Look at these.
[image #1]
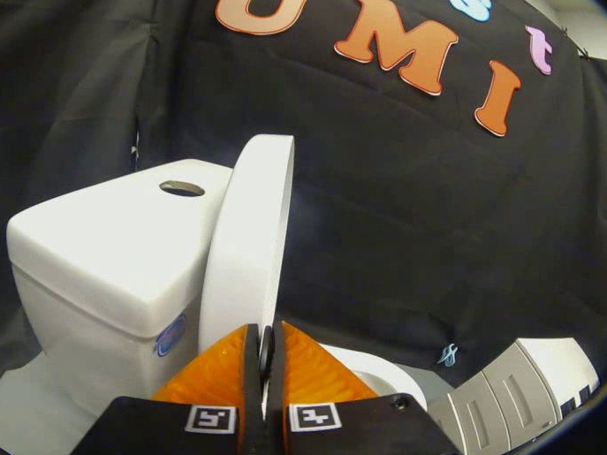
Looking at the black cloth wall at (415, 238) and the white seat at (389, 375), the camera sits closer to the white seat.
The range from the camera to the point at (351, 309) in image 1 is 1.151 metres.
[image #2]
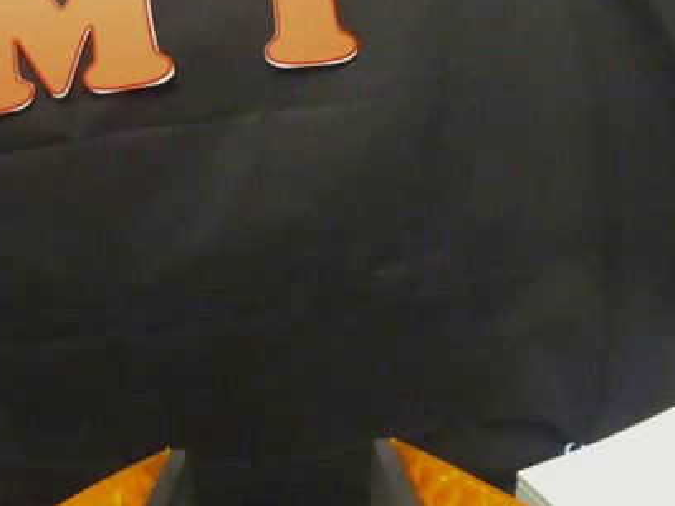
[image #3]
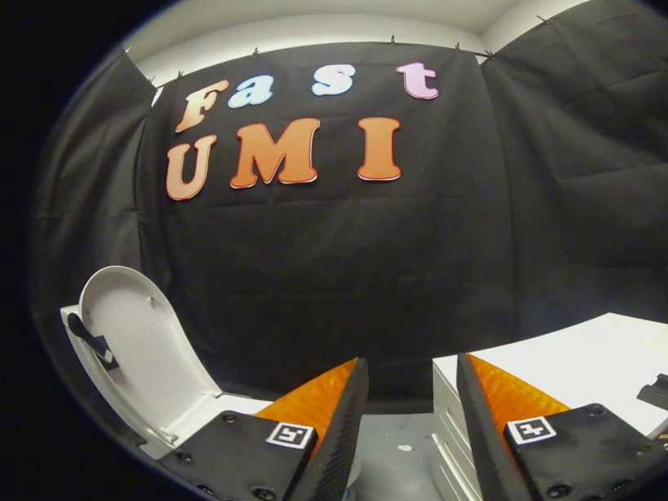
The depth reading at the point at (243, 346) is 1.100 metres.
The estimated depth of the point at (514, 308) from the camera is 0.909 metres.
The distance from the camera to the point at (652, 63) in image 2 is 0.927 metres.
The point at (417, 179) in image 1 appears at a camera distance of 0.938 metres.
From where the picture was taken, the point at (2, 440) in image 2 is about 0.966 metres away.
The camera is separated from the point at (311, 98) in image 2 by 0.918 metres.
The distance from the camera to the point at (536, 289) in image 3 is 0.853 metres.
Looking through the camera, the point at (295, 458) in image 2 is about 1.044 metres away.
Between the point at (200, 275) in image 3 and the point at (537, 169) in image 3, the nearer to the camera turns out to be the point at (537, 169) in image 3.
